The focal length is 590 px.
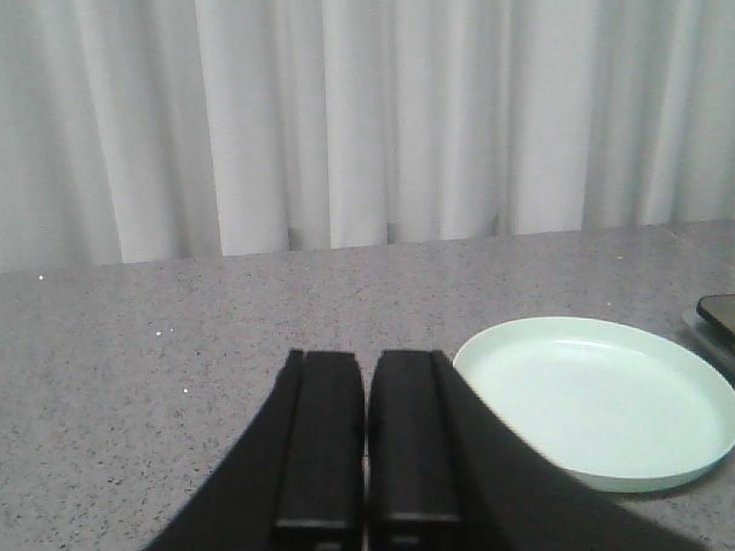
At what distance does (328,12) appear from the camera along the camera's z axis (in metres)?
0.612

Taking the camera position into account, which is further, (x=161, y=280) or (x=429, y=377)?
(x=161, y=280)

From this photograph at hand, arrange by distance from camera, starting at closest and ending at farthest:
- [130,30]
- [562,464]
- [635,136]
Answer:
1. [562,464]
2. [130,30]
3. [635,136]

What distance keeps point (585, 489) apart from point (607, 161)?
29.71 inches

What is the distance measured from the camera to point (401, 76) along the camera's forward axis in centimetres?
68.7

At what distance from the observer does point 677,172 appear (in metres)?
0.745

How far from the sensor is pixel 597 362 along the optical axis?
0.470 metres

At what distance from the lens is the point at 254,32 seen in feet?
2.097

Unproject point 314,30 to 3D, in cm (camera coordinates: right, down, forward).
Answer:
(-5.9, -27.1, 65.2)

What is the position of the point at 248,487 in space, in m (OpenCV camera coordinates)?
(-0.014, 0.026, 0.073)

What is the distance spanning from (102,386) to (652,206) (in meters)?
0.658

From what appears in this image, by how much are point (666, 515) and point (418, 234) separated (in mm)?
475

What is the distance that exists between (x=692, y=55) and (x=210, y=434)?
0.662 metres

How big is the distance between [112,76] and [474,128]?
40.8 centimetres

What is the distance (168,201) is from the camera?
2.358ft

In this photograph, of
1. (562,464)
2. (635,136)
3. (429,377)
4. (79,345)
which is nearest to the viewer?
(429,377)

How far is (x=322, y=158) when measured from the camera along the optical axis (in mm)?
717

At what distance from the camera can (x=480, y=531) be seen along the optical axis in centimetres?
6.9

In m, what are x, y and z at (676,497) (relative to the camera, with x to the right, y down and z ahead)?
(0.176, 0.126, 0.345)

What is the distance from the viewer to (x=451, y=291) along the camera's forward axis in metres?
0.608

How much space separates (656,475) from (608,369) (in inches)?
5.23

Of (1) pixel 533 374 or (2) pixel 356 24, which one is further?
(2) pixel 356 24

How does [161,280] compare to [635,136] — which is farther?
[635,136]
